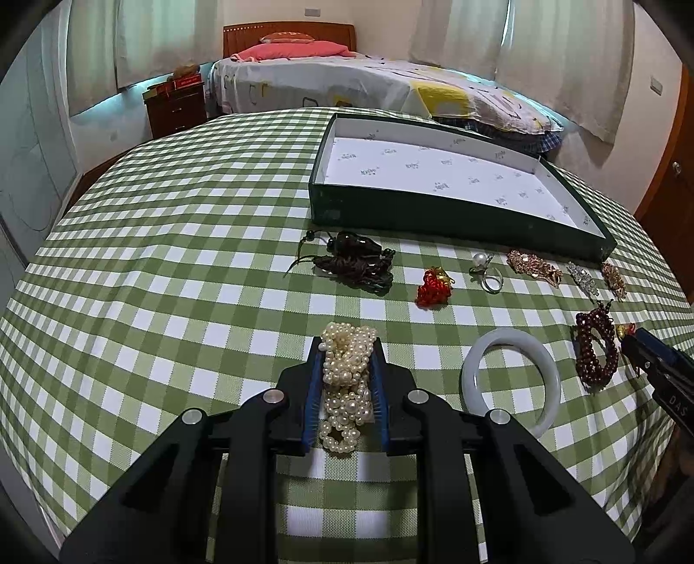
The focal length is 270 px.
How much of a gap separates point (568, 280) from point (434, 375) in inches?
6.81

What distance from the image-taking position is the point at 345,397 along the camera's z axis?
0.105 meters

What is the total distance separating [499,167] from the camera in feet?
1.051

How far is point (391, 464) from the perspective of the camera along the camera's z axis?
0.097 m

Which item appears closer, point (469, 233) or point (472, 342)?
point (472, 342)

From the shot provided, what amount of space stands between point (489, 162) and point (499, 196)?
110mm

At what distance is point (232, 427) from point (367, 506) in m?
0.073

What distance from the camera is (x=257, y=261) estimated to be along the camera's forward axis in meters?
0.170

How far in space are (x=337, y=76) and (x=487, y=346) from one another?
0.780 m

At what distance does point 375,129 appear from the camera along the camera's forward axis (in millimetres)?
319

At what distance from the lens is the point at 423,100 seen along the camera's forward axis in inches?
18.82

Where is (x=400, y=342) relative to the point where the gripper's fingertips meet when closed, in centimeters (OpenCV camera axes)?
(2.9, -0.1, 0.9)

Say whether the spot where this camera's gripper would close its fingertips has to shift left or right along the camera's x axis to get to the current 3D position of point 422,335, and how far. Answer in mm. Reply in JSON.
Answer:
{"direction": "right", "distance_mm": 42}

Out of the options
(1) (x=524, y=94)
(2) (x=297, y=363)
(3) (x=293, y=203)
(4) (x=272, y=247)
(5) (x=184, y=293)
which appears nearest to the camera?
(2) (x=297, y=363)

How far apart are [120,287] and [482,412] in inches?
9.65

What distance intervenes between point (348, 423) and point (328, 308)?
67 millimetres

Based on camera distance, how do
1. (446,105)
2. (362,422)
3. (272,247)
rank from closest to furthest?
(362,422), (272,247), (446,105)

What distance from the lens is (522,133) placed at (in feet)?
2.719

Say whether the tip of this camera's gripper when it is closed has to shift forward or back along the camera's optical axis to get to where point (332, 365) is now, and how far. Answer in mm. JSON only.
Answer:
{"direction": "back", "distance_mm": 24}

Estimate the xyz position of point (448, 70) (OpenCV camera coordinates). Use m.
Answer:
(0.751, -1.562, 1.424)

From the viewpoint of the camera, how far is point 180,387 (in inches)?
4.34

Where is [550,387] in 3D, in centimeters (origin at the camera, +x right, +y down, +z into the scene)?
(12.1, 6.4, 11.6)

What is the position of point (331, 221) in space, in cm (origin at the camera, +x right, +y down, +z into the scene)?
(-1.1, -4.3, 19.3)

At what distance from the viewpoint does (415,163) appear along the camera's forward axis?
28.5 cm

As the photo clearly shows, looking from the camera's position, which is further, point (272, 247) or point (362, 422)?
point (272, 247)

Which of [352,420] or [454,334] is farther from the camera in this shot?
[454,334]

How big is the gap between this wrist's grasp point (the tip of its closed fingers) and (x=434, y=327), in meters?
0.053
